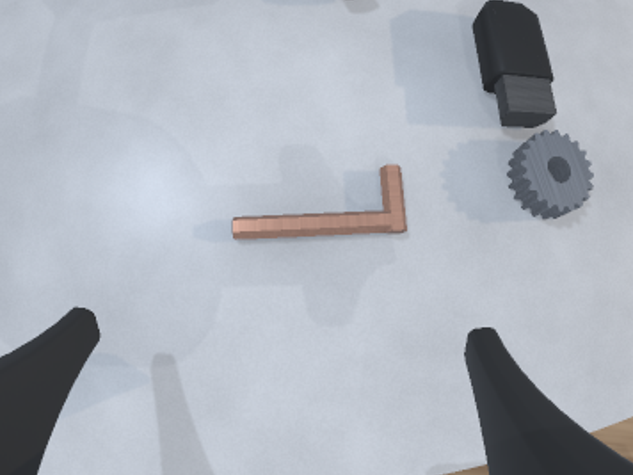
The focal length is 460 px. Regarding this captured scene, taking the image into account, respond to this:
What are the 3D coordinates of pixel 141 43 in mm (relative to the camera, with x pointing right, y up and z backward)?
(-66, 69, -151)

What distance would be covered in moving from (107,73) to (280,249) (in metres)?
0.090

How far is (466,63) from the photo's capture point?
0.504 ft

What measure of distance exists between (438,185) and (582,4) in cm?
11.9

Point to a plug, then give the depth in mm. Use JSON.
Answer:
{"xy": [514, 63], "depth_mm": 136}

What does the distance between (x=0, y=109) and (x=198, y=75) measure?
0.081 metres

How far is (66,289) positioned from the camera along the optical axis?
5.27 inches

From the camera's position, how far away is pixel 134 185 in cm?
14.1

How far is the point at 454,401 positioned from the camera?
13.1 cm

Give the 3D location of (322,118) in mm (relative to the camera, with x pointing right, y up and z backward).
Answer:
(2, 39, -147)

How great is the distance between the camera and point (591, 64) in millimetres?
157

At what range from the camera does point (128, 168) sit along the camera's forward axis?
14.2 cm

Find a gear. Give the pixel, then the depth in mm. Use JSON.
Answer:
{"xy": [560, 168], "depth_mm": 140}

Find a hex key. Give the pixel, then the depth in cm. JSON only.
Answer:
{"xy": [333, 221], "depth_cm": 13.5}

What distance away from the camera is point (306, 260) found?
0.454ft

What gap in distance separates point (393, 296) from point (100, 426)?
0.331 ft

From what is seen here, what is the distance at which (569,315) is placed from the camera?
0.450ft
